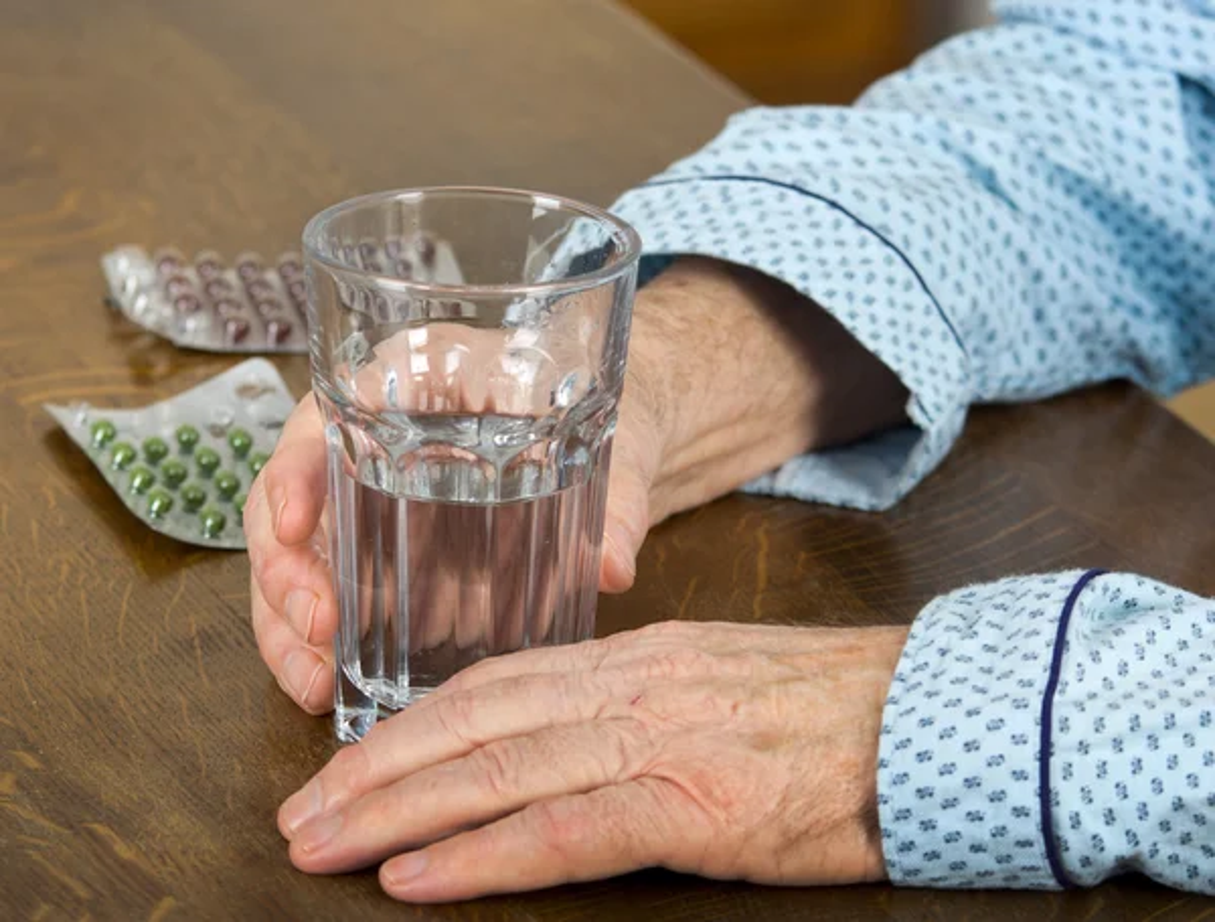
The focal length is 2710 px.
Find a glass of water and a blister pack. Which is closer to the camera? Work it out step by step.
Glass of water: at (462, 428), depth ≈ 69.2 cm
Blister pack: at (187, 450), depth ≈ 85.5 cm
Compare the depths: 69.2 < 85.5
Answer: glass of water
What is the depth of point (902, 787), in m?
0.678
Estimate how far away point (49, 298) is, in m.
0.963
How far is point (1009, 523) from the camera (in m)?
0.857
